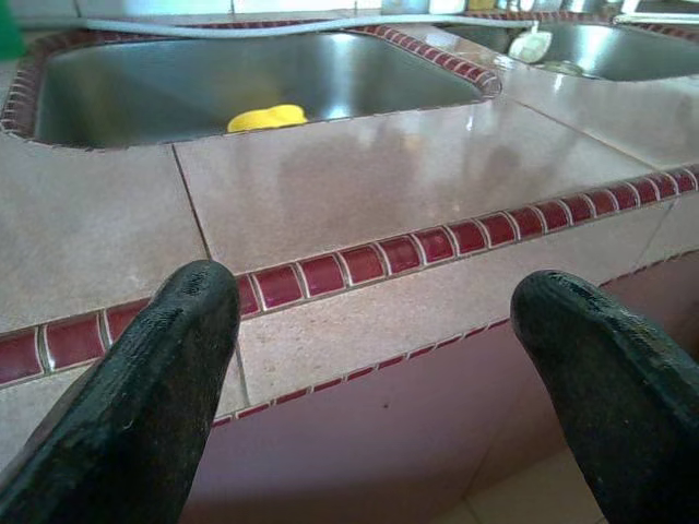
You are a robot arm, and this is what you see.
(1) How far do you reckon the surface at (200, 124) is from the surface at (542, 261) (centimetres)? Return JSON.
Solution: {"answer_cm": 49.9}
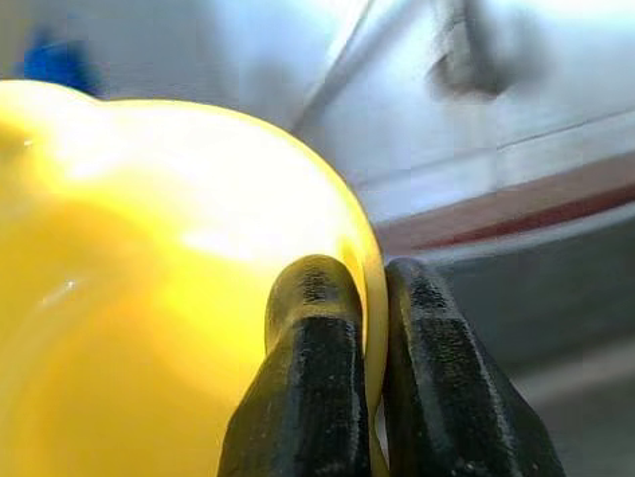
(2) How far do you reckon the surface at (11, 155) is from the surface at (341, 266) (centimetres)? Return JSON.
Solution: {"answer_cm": 10.0}
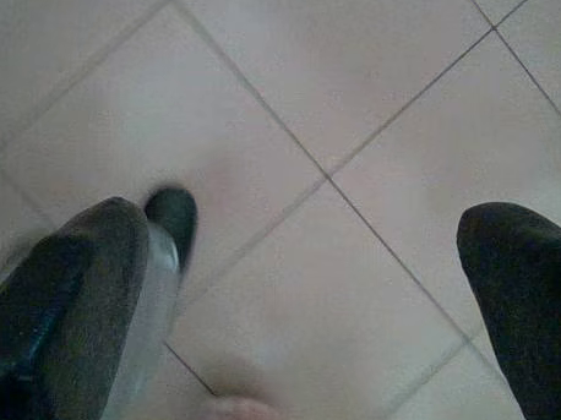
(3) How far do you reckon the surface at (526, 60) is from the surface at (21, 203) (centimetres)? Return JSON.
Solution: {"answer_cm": 69.2}
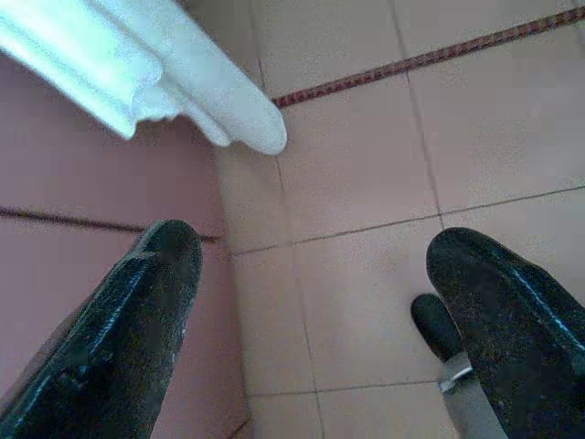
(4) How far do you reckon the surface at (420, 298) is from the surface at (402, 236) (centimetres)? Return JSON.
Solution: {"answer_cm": 12.2}
